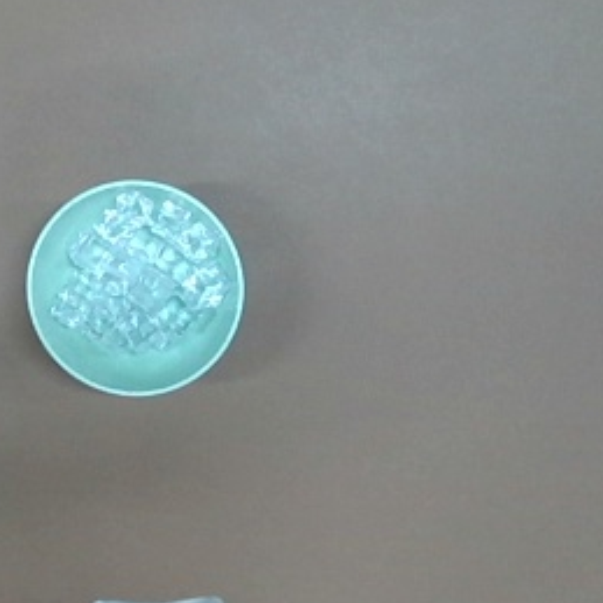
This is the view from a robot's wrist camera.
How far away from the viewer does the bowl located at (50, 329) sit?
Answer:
57.4 centimeters
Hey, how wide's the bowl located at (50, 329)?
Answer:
13.7 centimeters
